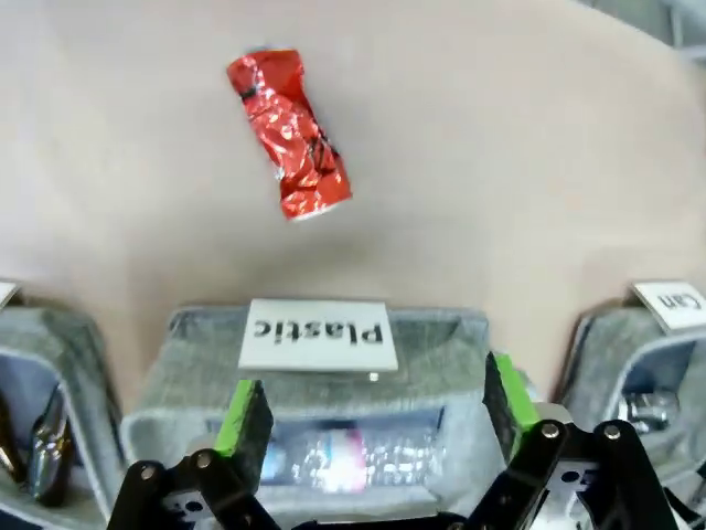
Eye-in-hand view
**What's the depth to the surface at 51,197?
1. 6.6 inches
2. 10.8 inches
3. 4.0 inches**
2

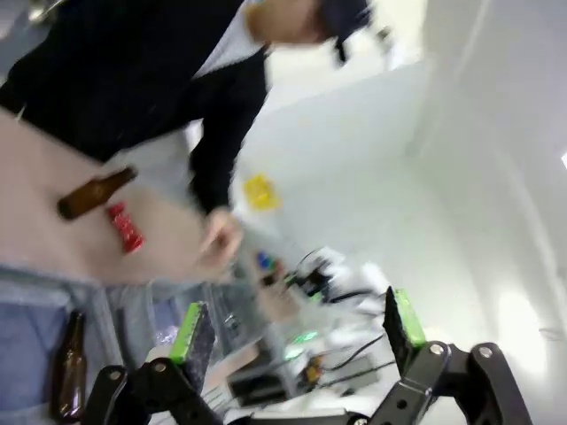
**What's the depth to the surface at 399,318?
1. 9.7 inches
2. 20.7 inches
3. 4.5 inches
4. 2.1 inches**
3

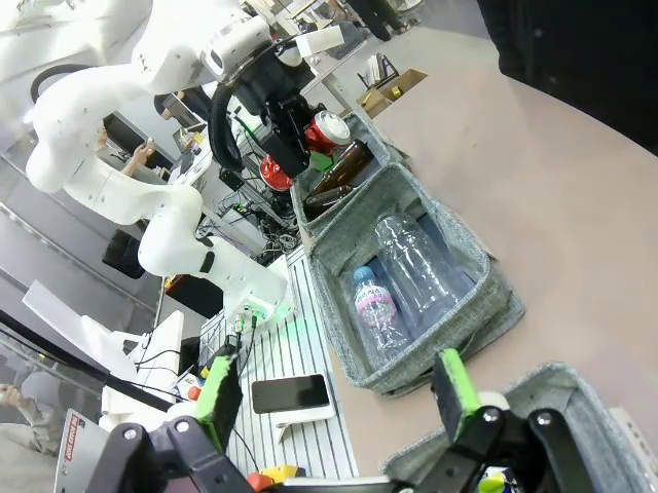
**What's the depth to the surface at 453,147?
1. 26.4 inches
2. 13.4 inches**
1

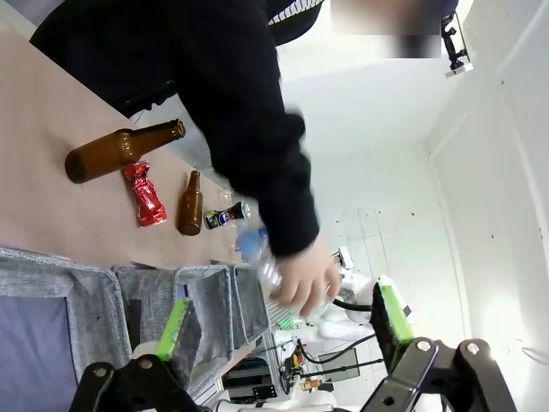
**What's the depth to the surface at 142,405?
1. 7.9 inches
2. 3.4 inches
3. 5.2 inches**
2

